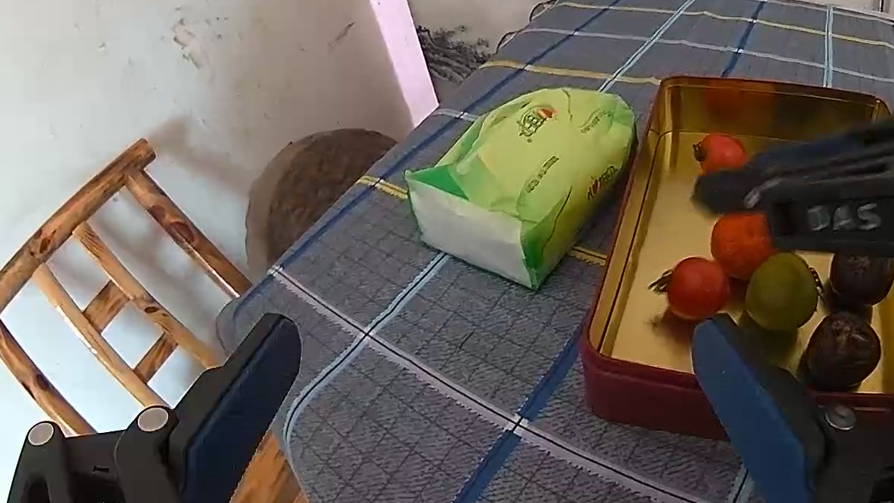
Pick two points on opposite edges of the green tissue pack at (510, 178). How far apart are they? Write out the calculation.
Physical size: about 13.4 cm
Endpoints: (455, 257), (575, 88)
Apparent size = sqrt((575 - 455)^2 + (257 - 88)^2) = 207 px
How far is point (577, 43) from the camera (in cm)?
53.3
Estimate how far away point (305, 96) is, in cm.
91.3
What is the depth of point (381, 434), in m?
0.20
